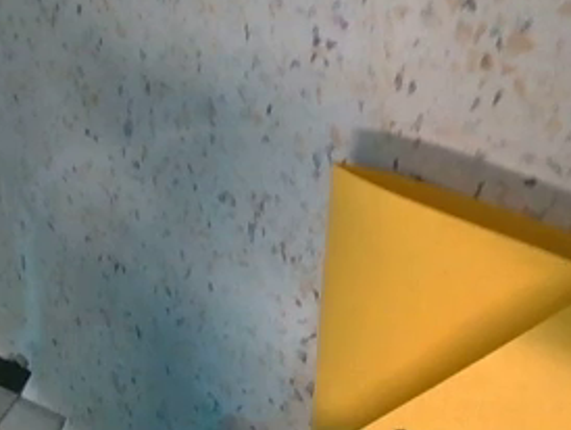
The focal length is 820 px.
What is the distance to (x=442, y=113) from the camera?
135mm

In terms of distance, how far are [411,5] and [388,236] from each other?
0.040 metres

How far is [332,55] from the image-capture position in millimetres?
153

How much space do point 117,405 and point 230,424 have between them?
0.055 meters

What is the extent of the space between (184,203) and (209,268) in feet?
0.056

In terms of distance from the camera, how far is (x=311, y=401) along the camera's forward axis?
0.565 ft

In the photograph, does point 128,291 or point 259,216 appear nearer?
point 259,216

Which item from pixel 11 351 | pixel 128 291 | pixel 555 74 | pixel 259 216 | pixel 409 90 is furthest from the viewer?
pixel 11 351

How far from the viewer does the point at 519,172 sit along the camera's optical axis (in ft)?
0.409

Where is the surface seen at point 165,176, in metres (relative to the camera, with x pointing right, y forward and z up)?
(-0.029, 0.204, 0.010)

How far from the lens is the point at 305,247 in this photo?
0.167m

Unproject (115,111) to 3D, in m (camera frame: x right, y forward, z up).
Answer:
(-0.044, 0.219, 0.027)

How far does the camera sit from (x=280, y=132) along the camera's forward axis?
6.61 inches

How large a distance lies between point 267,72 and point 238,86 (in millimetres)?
11

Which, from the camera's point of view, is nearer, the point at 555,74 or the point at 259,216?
the point at 555,74

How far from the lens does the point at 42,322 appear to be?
0.271 m

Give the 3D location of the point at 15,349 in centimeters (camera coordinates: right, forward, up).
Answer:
(-9.2, 29.3, -4.6)

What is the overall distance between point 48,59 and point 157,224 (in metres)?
0.071

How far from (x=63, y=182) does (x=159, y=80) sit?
0.062 m

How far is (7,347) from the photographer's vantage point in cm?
29.8

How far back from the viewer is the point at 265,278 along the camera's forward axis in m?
0.179

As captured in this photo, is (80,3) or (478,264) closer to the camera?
(478,264)

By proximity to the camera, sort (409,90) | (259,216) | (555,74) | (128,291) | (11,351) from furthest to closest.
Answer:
(11,351) > (128,291) > (259,216) > (409,90) > (555,74)
